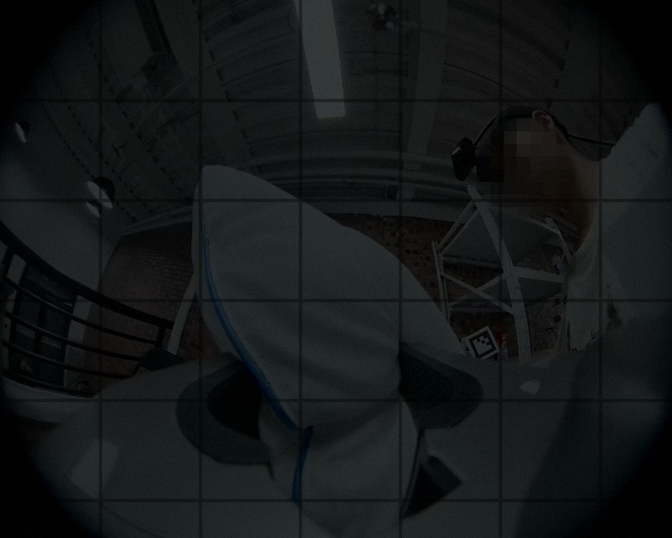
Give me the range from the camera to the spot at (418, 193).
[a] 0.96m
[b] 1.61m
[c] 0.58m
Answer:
b
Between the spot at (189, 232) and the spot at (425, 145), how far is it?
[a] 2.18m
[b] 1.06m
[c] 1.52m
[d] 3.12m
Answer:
d
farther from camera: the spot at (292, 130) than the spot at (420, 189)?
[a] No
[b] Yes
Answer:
a
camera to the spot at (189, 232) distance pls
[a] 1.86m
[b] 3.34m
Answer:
a
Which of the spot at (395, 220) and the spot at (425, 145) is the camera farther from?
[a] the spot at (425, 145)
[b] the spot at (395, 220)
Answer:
b
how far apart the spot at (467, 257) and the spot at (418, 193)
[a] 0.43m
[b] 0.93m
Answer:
b
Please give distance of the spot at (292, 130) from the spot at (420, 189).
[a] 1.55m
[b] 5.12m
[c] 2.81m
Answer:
a
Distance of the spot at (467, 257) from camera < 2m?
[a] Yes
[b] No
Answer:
a
